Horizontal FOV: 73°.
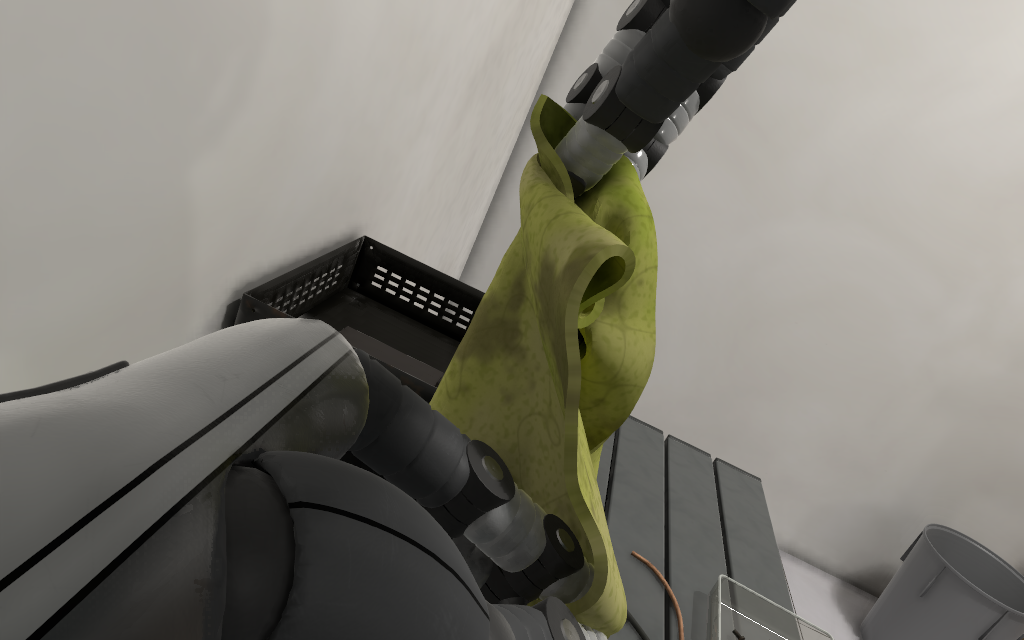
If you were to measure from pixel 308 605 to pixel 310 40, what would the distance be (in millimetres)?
490

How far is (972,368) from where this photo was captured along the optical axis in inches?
57.45

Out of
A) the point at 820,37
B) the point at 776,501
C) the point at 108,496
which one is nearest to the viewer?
the point at 108,496

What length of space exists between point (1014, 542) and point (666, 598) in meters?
1.441

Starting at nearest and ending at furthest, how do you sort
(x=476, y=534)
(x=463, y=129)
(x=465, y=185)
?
1. (x=476, y=534)
2. (x=463, y=129)
3. (x=465, y=185)

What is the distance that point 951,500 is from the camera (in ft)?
5.100

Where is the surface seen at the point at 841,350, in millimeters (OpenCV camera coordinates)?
(711, 66, 1503)

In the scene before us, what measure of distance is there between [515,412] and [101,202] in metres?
0.285

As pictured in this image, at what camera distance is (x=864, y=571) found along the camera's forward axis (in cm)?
164.9

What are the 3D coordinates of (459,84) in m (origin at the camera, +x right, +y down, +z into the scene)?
(-0.068, -0.304, 0.898)

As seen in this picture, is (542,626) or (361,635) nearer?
(361,635)

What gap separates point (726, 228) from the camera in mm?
1474

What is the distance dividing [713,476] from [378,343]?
38.9 cm

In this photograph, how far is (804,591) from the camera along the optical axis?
5.115 feet

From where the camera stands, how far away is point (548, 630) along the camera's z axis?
0.133m

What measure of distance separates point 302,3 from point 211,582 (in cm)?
47.1

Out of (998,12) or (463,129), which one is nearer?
(463,129)

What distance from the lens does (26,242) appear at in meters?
0.331

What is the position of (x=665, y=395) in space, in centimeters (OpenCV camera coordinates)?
(35.6, 17.5, 161.6)

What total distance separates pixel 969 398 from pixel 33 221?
167.4cm

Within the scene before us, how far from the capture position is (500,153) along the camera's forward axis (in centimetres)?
139.7

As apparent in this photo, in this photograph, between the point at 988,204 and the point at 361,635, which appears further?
the point at 988,204

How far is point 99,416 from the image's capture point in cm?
7.1
